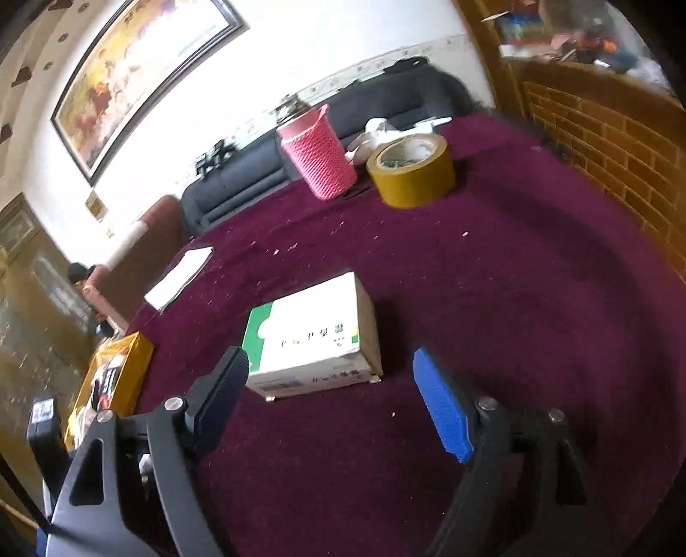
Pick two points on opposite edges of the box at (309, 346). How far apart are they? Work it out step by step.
Actual size ≈ 8.1 cm
Opposite edges: (300, 291), (318, 391)
Apparent size = sqrt((318 - 300)^2 + (391 - 291)^2) = 102 px
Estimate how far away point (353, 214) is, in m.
0.354
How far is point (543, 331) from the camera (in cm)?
13.3
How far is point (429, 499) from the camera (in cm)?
10.3
